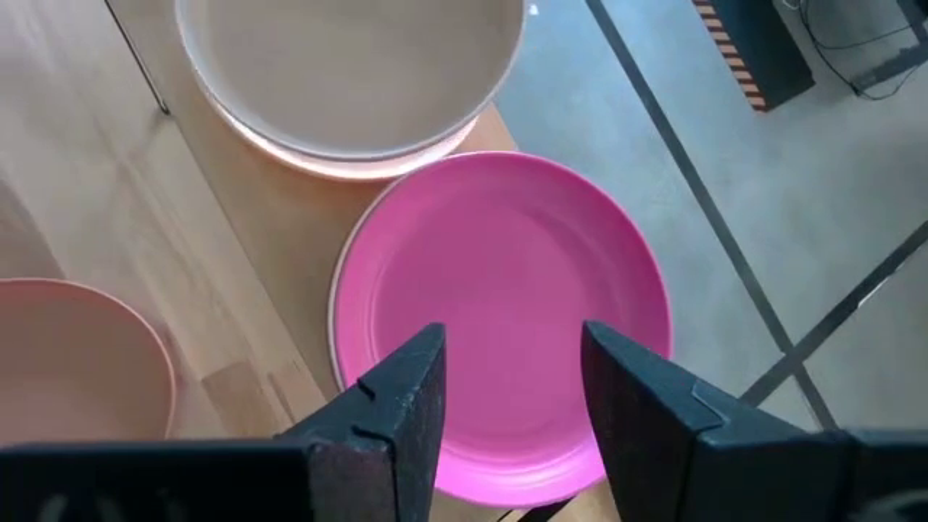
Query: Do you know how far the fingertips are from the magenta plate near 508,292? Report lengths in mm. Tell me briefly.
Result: The gap from the gripper tips to the magenta plate near 508,292 is around 183 mm.
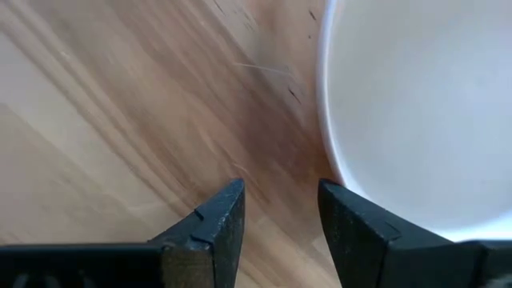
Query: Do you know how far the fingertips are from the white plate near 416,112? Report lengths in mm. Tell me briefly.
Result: The gap from the gripper tips to the white plate near 416,112 is around 72 mm.
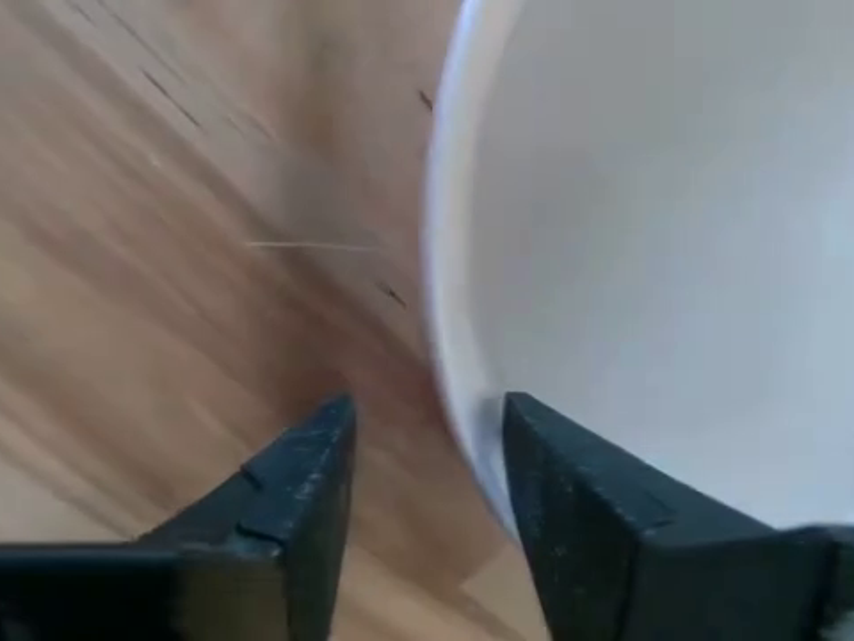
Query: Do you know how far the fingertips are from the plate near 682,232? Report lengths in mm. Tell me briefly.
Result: The gap from the gripper tips to the plate near 682,232 is around 58 mm.
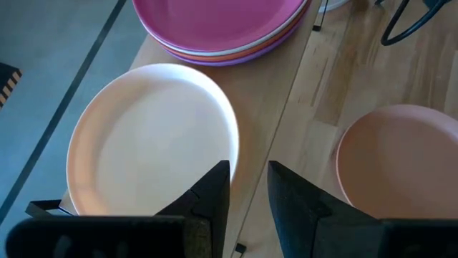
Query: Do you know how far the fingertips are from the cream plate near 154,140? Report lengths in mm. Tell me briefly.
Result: The gap from the gripper tips to the cream plate near 154,140 is around 170 mm.
